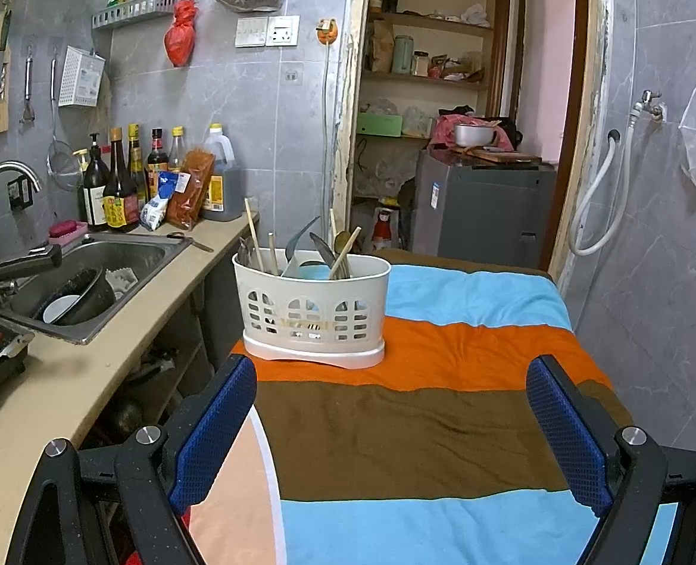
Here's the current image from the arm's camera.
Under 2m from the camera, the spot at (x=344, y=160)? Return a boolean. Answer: True
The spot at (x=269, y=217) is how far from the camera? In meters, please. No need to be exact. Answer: 1.01m.
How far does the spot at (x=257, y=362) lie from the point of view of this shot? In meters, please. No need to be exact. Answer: 0.45m.
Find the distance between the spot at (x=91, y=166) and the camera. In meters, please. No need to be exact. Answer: 0.76m.
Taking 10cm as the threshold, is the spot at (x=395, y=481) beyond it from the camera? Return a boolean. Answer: True
